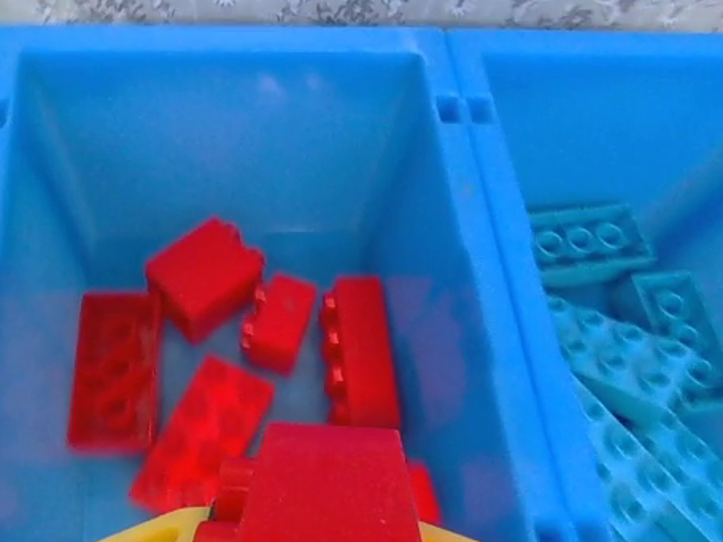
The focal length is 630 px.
Prompt: Looking at the red lego near (207, 274), how wide is it? (in cm) Tell me briefly.
Response: Looks like 4.2 centimeters.

Prompt: Okay, the blue lego near (583, 245) versus the red lego near (207, 274): which one's closer to the camera? Tell me briefly.
Response: The red lego is nearer the lens.

Prompt: Along the viewing direction, how far away is the blue brick near (633, 369)? (in cm) Tell me briefly.
Response: It's about 24.8 centimeters away.

